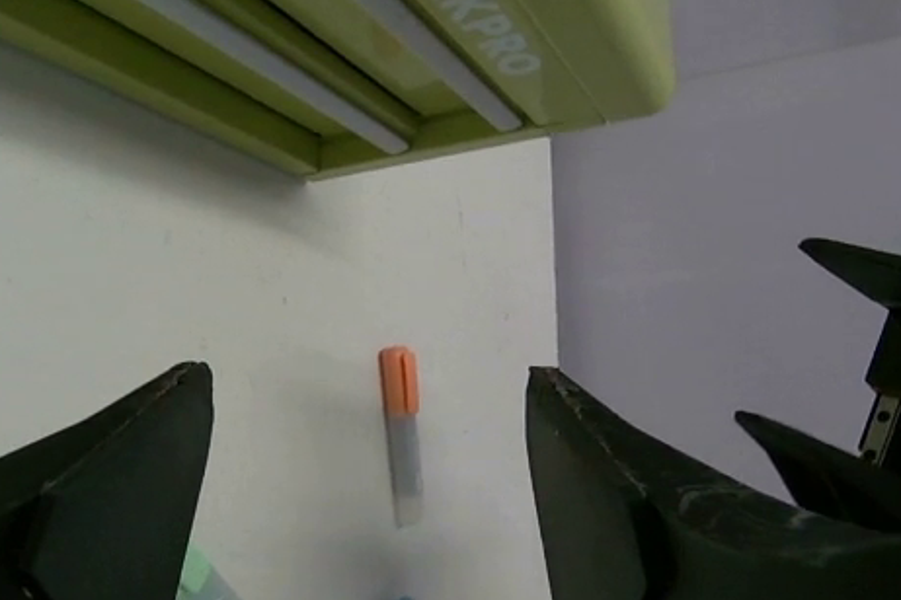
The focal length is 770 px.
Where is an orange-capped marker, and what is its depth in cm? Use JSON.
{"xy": [400, 386], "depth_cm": 50.5}
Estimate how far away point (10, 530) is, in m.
0.07
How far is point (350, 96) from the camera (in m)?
0.35
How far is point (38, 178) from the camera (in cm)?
29.0
